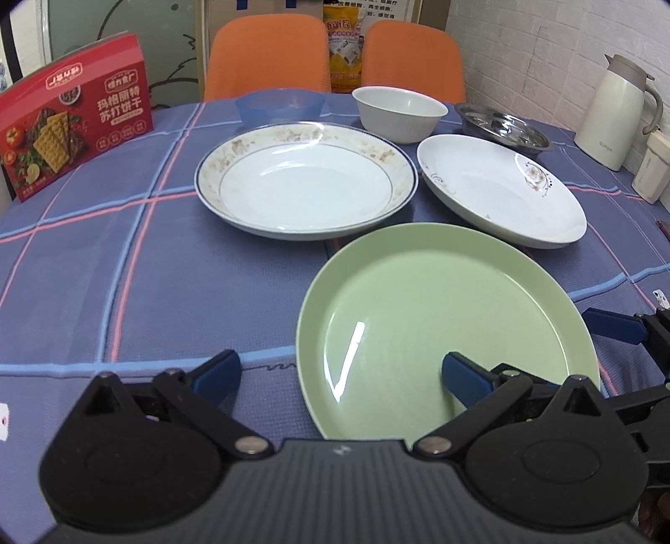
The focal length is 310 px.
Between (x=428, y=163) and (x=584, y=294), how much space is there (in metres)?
0.18

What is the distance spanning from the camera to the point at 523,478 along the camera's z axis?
44mm

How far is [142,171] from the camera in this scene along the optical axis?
26.6 cm

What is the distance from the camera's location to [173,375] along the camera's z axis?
0.307ft

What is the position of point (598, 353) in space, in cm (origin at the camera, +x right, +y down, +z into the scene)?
(18.5, 5.5, 16.8)

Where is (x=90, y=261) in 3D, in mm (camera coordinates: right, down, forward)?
(-197, -13, 181)

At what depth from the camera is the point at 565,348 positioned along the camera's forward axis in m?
0.17

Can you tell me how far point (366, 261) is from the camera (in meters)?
0.19

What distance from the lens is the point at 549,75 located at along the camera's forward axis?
62.8 centimetres

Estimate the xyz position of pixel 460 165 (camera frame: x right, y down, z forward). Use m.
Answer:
(0.120, -0.118, 0.297)

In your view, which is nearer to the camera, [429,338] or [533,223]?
[429,338]

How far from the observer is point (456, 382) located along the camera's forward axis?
0.422ft

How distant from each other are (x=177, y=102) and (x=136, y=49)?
112.9cm

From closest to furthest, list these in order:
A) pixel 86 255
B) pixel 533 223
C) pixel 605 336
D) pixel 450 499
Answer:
pixel 450 499 → pixel 605 336 → pixel 86 255 → pixel 533 223

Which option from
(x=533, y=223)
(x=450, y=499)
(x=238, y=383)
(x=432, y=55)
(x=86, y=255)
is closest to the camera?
(x=450, y=499)

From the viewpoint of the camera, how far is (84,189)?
9.62 inches

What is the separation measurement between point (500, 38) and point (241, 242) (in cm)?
117.1

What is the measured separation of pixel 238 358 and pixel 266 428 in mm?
35

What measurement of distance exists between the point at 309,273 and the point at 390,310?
55mm

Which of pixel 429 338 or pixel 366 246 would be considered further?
pixel 366 246

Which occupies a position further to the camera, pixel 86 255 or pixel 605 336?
pixel 86 255

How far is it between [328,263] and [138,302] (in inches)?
4.84

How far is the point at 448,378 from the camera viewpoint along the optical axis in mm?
138
